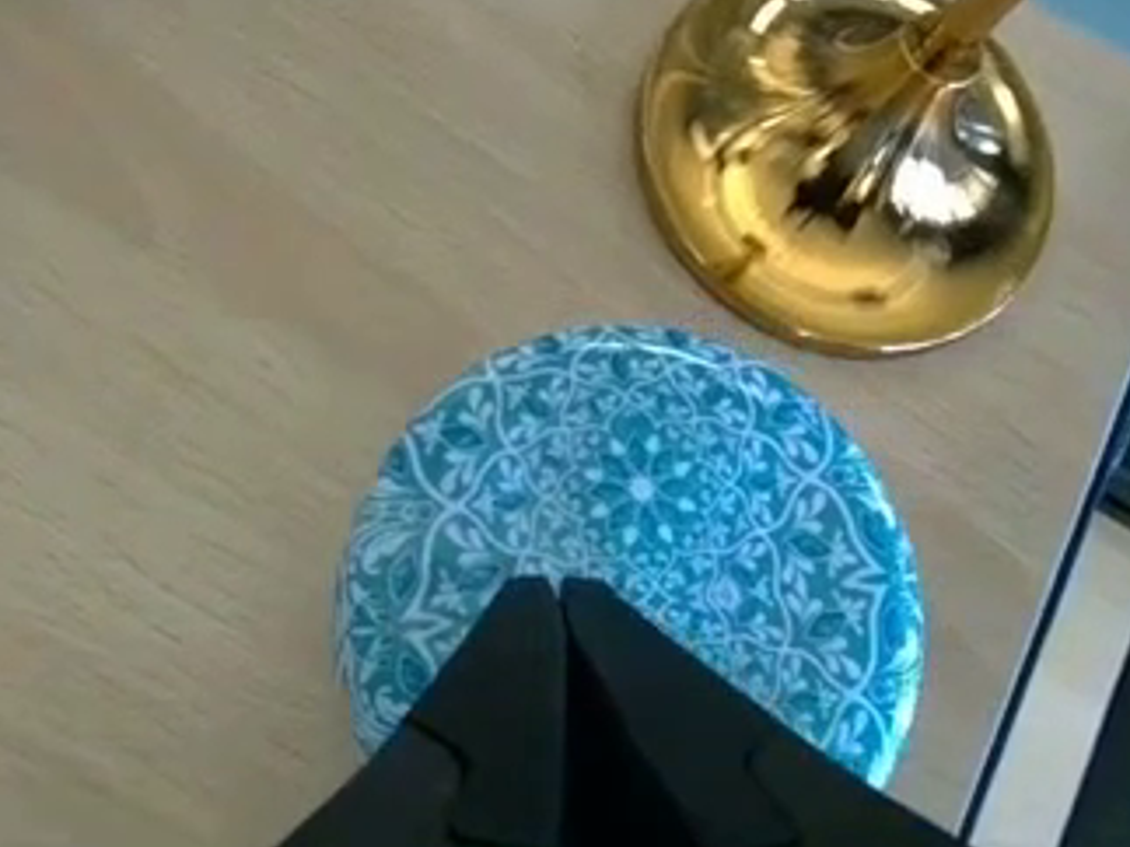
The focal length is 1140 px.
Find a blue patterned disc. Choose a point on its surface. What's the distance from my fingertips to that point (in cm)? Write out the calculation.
Where the fingertips would meet: pixel (566, 629), depth ≈ 10.9 cm
Blue patterned disc: pixel (627, 460), depth ≈ 12.6 cm
Forward = object depth - fingertip depth = 12.6 - 10.9 = 1.7 cm
Right of the fingertips ≈ 0.8 cm
Down from the fingertips ≈ -1.6 cm
Total distance = sqrt(forward^2 + right^2 + down^2) = sqrt(1.7^2 + 0.8^2 + (-1.6)^2) = 2.5 cm
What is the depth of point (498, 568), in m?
0.12
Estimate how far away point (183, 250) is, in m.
0.16
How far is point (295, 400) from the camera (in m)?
0.16
